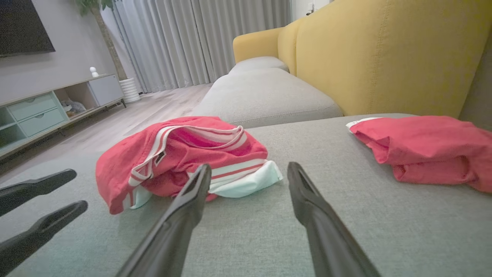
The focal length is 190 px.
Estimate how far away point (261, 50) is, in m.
2.51
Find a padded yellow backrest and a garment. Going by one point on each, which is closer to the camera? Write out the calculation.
Padded yellow backrest: at (390, 51), depth ≈ 46.6 cm
Garment: at (147, 166), depth ≈ 20.8 cm
Depths: 20.8 < 46.6
Closer: garment
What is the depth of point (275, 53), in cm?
248.1
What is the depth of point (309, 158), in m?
0.29
